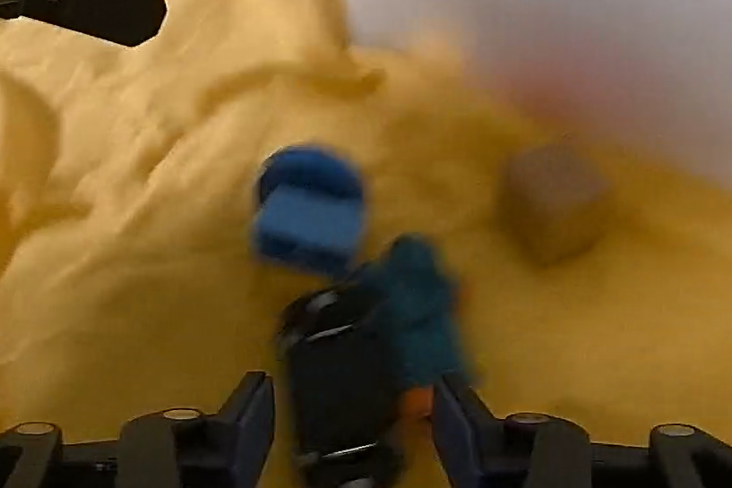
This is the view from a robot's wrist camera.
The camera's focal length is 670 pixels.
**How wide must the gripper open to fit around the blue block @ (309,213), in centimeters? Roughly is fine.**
4 centimeters.

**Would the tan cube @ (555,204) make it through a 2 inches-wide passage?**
Yes.

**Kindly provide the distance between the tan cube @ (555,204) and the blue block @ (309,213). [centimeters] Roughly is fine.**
8 centimeters.

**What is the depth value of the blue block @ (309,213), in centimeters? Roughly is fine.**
21 centimeters.

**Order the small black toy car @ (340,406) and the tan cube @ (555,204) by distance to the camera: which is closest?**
The small black toy car.

